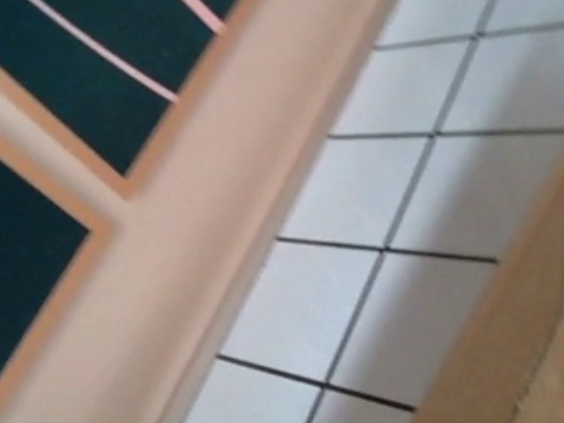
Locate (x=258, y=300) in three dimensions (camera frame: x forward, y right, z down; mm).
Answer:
(495, -17, 64)

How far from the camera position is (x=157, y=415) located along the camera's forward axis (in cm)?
48.3

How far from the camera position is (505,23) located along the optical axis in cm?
52.9

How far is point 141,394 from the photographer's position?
485mm

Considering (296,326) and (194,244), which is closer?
(296,326)

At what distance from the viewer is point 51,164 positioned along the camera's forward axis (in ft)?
1.43

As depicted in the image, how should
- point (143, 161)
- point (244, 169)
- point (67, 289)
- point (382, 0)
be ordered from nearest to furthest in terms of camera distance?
point (67, 289) → point (143, 161) → point (244, 169) → point (382, 0)

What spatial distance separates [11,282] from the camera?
1.370 ft

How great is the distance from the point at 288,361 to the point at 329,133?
20.6 cm

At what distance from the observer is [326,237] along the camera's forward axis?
0.50 m

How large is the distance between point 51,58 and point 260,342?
228mm

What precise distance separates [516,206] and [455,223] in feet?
0.13

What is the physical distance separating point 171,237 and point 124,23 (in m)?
0.15

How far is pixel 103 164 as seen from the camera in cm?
46.1

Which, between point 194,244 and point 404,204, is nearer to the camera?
point 404,204

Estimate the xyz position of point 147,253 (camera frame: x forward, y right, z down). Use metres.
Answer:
(0.488, -0.095, 0.030)

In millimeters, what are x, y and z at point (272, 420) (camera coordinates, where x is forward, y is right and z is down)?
(425, -6, 130)

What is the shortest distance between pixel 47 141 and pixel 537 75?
1.083 ft

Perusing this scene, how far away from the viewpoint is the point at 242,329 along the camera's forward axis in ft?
1.60

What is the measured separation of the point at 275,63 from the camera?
0.57 m

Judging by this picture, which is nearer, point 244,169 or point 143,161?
point 143,161

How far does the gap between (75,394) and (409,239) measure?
242 mm

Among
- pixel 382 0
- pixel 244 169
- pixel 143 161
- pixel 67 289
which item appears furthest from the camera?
pixel 382 0
